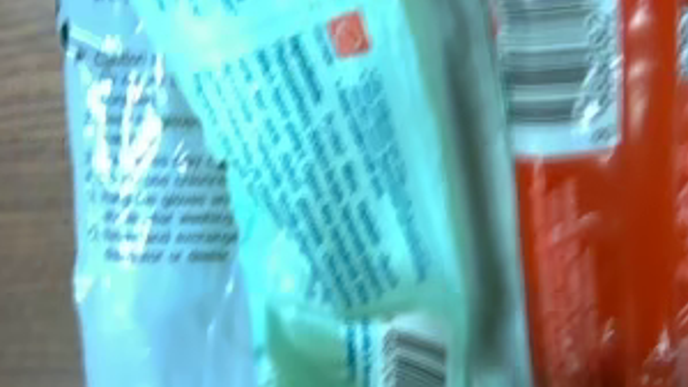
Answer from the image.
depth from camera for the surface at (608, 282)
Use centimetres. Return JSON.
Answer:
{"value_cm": 9.4}
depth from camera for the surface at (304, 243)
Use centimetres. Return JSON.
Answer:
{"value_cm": 11.5}
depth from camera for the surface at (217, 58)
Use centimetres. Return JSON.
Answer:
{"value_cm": 10.7}
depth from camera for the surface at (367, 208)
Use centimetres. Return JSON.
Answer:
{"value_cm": 10.7}
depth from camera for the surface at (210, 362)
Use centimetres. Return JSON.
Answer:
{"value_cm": 14.0}
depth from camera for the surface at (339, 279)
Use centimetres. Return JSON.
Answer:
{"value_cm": 11.4}
